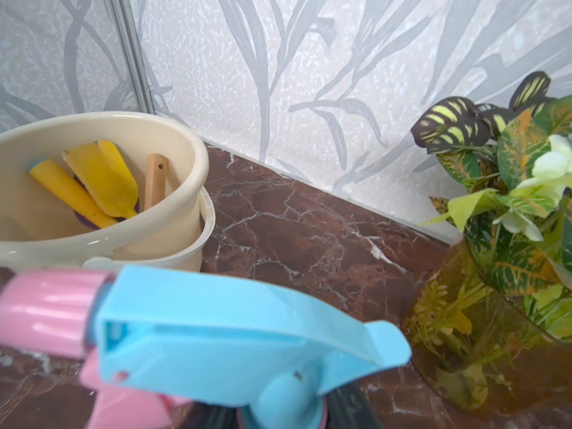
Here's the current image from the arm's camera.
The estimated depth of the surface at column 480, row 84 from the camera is 37.4 cm.
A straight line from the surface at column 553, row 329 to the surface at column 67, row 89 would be 89.1 cm long.
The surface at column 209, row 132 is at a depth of 66.2 cm.
